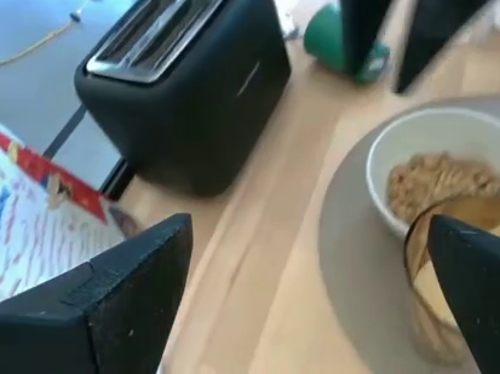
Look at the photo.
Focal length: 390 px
- Pushing the bowl at (460, 131) rightward: does that bring it nearer the image centre?
- No.
- When packing items in order from the camera's right side to its left side, would the gripper be packed after the toaster?
- No.
